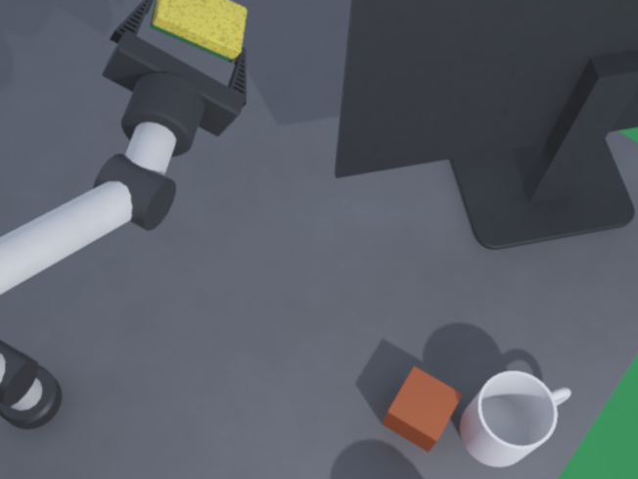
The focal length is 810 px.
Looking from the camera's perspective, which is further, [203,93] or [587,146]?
[587,146]

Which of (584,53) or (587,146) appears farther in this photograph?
(587,146)

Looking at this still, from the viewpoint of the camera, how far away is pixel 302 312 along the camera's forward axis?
101.5cm

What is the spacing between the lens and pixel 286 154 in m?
1.116

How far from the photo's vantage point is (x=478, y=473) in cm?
93.7

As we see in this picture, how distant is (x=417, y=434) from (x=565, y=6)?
47.5 cm

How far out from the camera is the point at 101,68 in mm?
1170

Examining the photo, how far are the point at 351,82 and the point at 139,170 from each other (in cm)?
22.5

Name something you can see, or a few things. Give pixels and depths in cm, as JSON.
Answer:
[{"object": "sponge", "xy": [199, 18], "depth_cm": 88.4}, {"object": "monitor", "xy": [514, 79], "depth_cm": 85.9}, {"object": "mug", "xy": [510, 418], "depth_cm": 96.2}, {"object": "cube", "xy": [422, 408], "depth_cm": 90.4}]

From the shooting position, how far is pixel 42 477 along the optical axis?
3.008 ft

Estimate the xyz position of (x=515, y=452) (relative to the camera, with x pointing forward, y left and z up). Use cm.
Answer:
(86.3, -20.8, -22.6)

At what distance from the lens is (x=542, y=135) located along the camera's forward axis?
981mm

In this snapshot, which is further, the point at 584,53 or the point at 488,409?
the point at 488,409

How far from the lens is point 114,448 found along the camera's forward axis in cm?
93.4

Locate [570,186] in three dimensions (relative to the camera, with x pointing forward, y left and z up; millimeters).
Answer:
(1064, -328, 69)

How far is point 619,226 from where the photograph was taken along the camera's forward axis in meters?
1.077

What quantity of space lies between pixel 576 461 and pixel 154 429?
1.184m

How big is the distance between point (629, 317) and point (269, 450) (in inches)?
18.88
